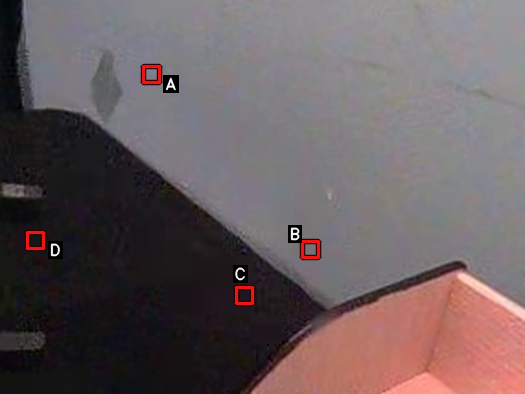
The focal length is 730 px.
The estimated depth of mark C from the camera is 51.8 cm.
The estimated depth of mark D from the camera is 55.8 cm.
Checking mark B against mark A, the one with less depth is mark B.
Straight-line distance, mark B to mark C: 5.9 cm.
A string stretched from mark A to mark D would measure 19.5 cm.
